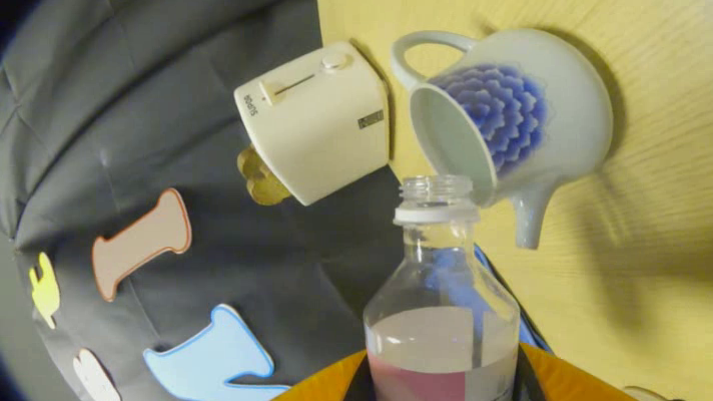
For the point at (375, 74) versus the point at (294, 42), the deeper object is the point at (294, 42).
Along the camera's viewing axis, the point at (353, 167) is 47.1 centimetres out.
From the viewpoint, the point at (170, 216) is farther than the point at (479, 288) by approximately 47.0 centimetres.
The depth of the point at (191, 68) is 44.0 centimetres.
The z-distance from the camera to the point at (269, 94) is 33.4 centimetres.
The point at (170, 216) lies at a distance from the point at (375, 74) of about 49.5 centimetres.
